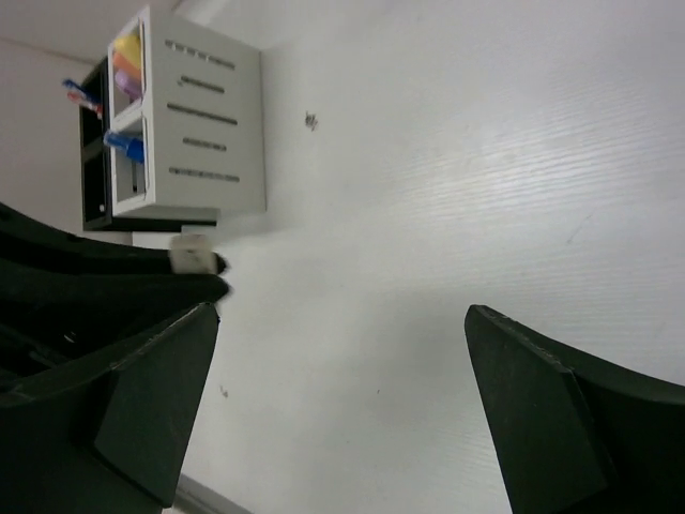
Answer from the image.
How far does the camera sit from the yellow highlighter located at <130, 48>? A rough figure will do. Tell me briefly.
That's 16 inches.
The white organizer located at <204, 129> from the yellow highlighter located at <130, 48>, distance? A rough figure will do. Tell me briefly.
~4 inches
Estimate how far pixel <500, 81> lies from the blue-capped marker located at <123, 145> in the physical scene. A rough figure will do. Tell me briefly.
Close to 14 inches.
distance from camera to the blue-capped marker located at <123, 145>? A rough figure will do. Tell me briefly.
It's roughly 17 inches from the lens.
